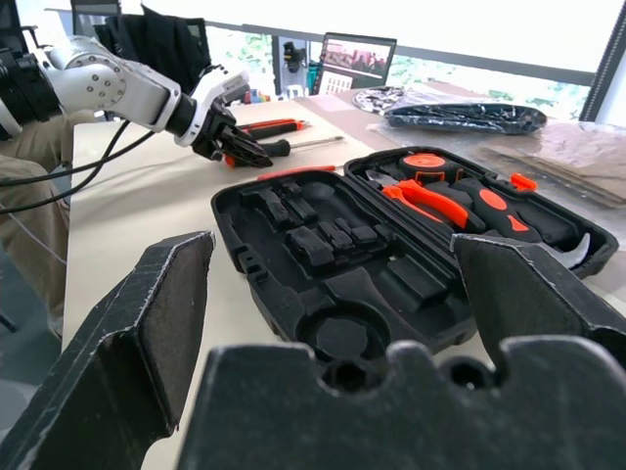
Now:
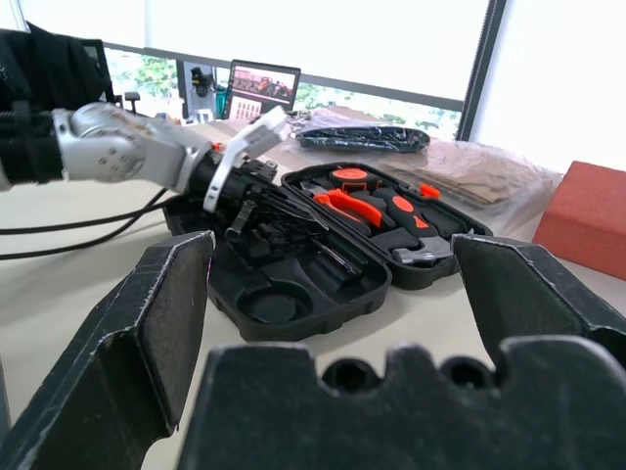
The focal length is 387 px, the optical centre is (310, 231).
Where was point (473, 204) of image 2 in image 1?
[601, 202]
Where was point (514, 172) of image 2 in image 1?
out of view
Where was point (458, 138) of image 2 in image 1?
[582, 118]
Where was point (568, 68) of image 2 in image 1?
out of view
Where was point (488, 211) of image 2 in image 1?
[621, 213]
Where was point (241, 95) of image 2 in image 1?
[332, 70]
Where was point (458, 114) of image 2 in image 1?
[582, 89]
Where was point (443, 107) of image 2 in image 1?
[564, 80]
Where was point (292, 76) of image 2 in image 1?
[387, 48]
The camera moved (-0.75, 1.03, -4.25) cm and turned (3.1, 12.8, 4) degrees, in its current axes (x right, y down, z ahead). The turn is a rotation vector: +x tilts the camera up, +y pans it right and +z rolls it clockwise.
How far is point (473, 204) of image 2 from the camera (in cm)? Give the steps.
Same point in image 1: (601, 202)
Lens distortion: small
Corrected for the turn = (601, 202) rotated by (-3.1, -12.8, -4) degrees = (481, 210)
Parallax in x = 481 - 473 = 8 px, too small to triangulate
Estimated depth ~ 50.0 cm
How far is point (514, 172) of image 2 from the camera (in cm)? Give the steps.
Same point in image 1: out of view, so can't triangulate
Estimated depth ~ 56.5 cm
